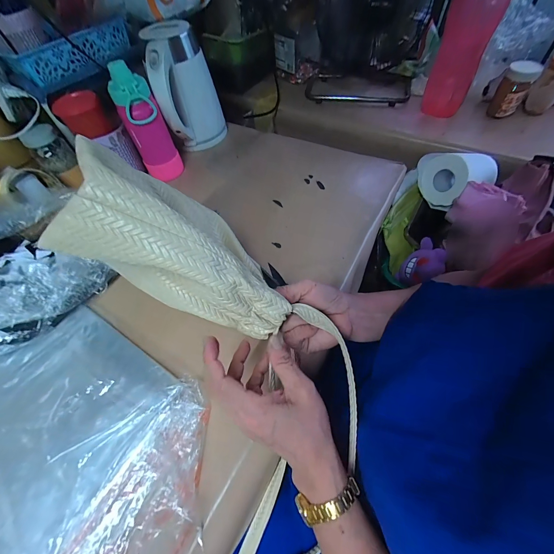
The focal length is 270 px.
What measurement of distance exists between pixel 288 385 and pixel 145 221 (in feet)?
0.618

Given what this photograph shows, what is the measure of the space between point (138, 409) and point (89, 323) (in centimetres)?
17.0

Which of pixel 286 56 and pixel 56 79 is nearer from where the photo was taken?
pixel 56 79

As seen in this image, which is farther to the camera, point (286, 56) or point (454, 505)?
point (286, 56)

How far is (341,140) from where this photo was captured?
2.530 ft

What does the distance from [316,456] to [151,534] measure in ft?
0.676

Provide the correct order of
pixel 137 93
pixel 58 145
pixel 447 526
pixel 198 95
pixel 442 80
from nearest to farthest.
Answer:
pixel 447 526 → pixel 137 93 → pixel 58 145 → pixel 198 95 → pixel 442 80

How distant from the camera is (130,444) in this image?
1.050 ft

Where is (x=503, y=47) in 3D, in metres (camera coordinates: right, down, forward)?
(0.592, -0.601, 0.717)

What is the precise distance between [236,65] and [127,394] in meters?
0.898

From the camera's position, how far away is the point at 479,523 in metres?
0.147

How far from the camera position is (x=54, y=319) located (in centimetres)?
41.3

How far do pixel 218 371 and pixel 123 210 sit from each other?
0.504 feet

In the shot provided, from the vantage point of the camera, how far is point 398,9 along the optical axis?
731 millimetres

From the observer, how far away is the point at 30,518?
0.964ft

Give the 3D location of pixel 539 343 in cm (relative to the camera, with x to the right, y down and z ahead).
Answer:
(17.9, 4.5, 18.7)

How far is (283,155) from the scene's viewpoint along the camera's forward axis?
0.623m

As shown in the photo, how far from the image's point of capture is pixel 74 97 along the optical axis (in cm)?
49.5

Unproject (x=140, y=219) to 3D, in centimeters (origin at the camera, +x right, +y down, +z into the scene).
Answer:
(-10.9, -4.6, 21.8)

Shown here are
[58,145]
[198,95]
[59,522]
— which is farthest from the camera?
[198,95]

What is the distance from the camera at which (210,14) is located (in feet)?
2.685

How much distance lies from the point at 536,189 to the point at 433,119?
0.321 metres

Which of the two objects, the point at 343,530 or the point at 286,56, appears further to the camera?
the point at 286,56
